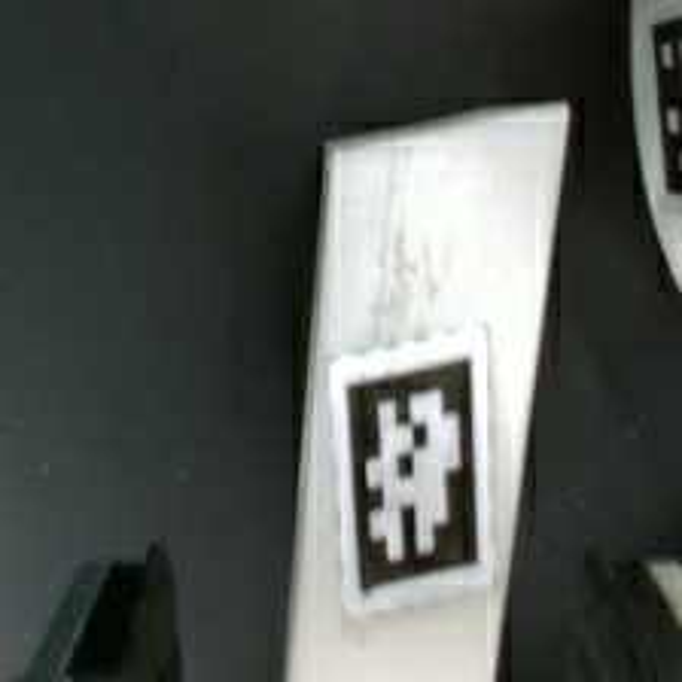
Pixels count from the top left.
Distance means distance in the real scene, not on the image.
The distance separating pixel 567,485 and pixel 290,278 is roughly 0.072 m.
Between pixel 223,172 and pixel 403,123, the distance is 0.039 m.
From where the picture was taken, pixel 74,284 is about 0.105 m away.
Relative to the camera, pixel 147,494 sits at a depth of 0.112 m.
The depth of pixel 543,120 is 0.070 m.
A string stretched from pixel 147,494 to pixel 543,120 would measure 0.094 m.
